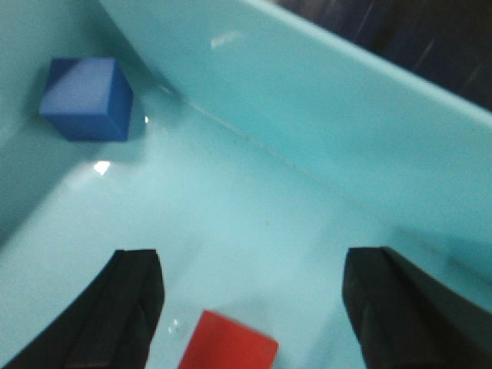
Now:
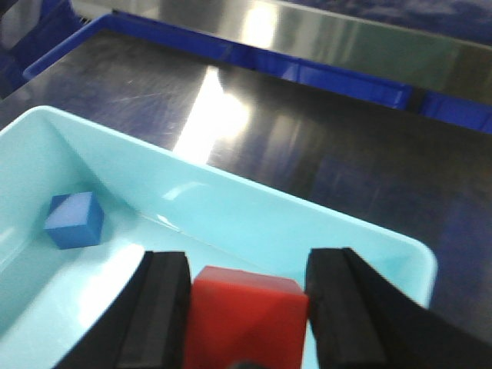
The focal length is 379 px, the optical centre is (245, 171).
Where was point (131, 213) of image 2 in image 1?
[175, 98]
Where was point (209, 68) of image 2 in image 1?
out of view
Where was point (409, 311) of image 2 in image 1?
on the gripper
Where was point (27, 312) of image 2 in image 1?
[23, 231]
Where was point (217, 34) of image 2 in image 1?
out of view
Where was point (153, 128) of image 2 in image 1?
out of view
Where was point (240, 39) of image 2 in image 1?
out of view
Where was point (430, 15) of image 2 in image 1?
out of view
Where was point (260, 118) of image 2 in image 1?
out of view
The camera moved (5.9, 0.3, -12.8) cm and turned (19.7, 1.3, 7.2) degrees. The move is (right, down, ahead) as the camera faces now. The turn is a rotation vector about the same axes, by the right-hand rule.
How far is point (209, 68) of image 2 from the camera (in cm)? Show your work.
Same point in image 1: out of view, so can't triangulate
Depth ≈ 52.3 cm
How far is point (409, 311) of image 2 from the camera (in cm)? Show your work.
Same point in image 1: it moves with the camera, so can't triangulate
Depth ≈ 8.0 cm
